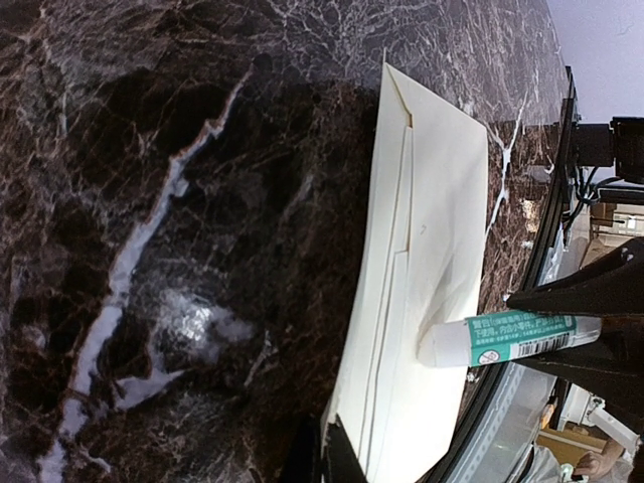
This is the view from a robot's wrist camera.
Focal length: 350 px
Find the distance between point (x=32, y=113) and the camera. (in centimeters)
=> 5.2
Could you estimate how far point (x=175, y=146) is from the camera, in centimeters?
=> 7.5
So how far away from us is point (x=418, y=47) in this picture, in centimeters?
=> 13.2
